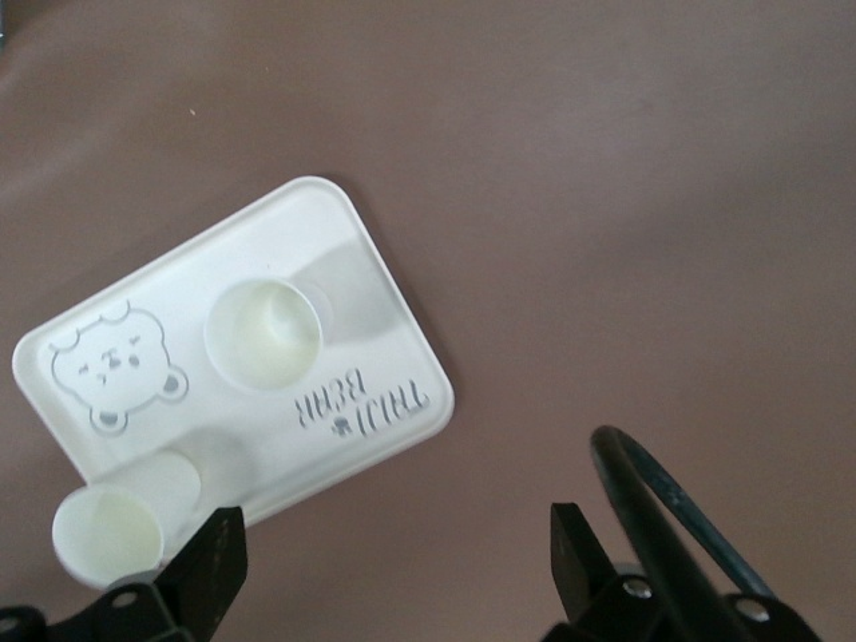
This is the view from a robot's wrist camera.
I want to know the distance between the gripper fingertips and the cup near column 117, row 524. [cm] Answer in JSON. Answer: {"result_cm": 29.4}
